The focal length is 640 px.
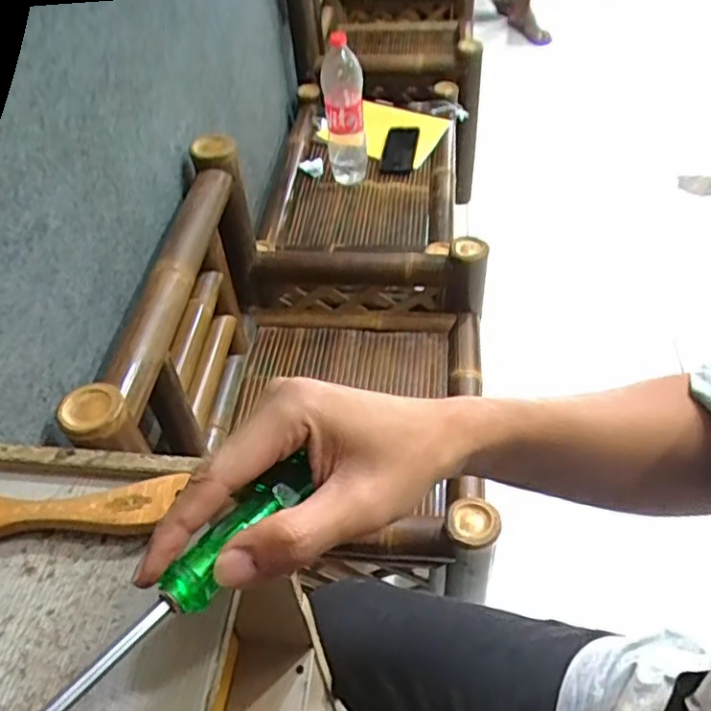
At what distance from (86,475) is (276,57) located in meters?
1.35

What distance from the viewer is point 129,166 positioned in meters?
0.87

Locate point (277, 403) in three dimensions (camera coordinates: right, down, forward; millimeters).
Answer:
(-33, 20, 271)

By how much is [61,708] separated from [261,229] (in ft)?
4.11

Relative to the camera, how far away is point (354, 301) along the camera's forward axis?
1240mm

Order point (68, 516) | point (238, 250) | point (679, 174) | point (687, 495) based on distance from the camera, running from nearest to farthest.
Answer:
point (68, 516) → point (687, 495) → point (238, 250) → point (679, 174)

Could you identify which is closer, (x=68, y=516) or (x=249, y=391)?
(x=68, y=516)

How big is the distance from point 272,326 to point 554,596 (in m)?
0.71

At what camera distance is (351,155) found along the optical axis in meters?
1.34

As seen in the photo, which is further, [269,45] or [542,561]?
[269,45]

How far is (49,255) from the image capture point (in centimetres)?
70.7

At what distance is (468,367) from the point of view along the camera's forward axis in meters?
1.11

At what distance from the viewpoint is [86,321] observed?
0.79 metres

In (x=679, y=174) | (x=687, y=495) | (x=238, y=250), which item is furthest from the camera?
(x=679, y=174)

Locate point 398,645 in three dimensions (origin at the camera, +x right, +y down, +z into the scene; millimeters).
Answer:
(43, 291, 645)

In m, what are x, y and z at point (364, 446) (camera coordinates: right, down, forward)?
(0.004, 0.039, 0.278)

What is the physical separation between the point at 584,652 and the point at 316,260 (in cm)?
77.6

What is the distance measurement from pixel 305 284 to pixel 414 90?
58.0cm

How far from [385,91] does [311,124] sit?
0.19 meters

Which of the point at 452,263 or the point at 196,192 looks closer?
the point at 196,192

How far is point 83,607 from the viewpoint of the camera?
320 mm

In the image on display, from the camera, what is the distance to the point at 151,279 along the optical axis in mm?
859

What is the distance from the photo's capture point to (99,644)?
307 millimetres
